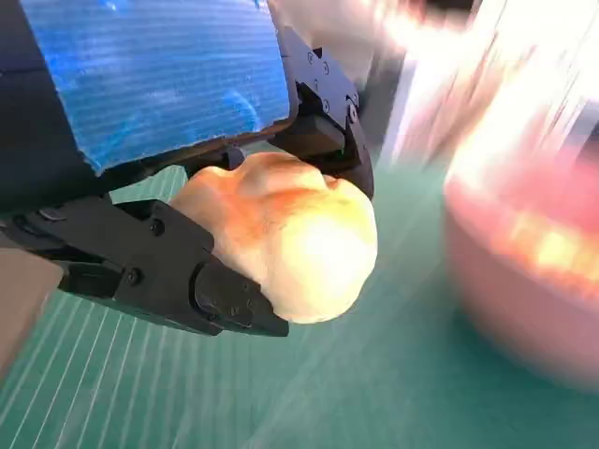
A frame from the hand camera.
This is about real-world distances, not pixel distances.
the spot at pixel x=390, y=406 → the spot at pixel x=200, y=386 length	4 inches
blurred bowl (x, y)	x=524, y=271
